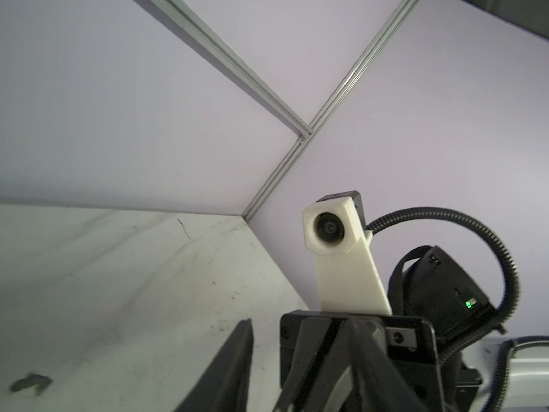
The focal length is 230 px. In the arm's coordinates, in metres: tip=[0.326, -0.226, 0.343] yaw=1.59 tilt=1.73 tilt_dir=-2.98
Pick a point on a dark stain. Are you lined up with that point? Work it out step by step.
Dark stain: at (33, 379)
Spot straight below the gripper: below the image
Offset right in the image ~ -0.123 m
Offset up in the image ~ 0.126 m
Image right, in the arm's axes = (cos(yaw), sin(yaw)) = (cos(1.59), sin(1.59)) = (-0.019, 1.000)
Image up, in the arm's axes = (-sin(yaw), cos(yaw)) = (-1.000, -0.019)
Move = offset right * image right + offset up * image up = -0.123 * (-0.019, 1.000) + 0.126 * (-1.000, -0.019) = (-0.124, -0.125) m
New position = tip + move = (0.326, -0.226) + (-0.124, -0.125) = (0.202, -0.351) m
Length of the move = sqrt((-0.124)**2 + (-0.125)**2) = 0.176 m
Lined up (within 0.02 m)? 0.176 >= 0.02, so no
